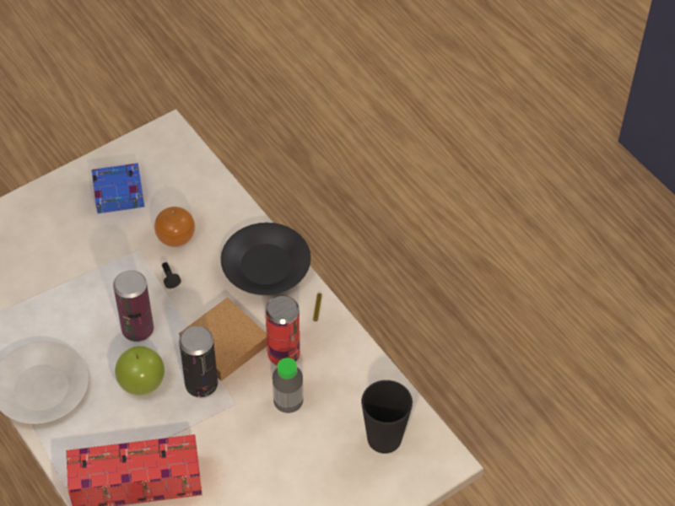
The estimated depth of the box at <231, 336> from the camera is 2.5 m.
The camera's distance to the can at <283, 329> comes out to 2.4 m.
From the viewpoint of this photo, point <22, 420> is 2.4 m away.
